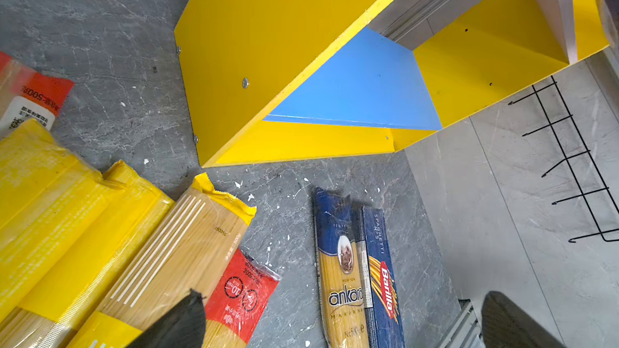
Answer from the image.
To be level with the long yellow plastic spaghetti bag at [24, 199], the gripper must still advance 0.116 m.
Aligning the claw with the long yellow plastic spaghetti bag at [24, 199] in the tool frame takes 0.240 m to the left and 0.039 m down.
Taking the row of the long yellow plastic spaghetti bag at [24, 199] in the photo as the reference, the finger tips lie below it.
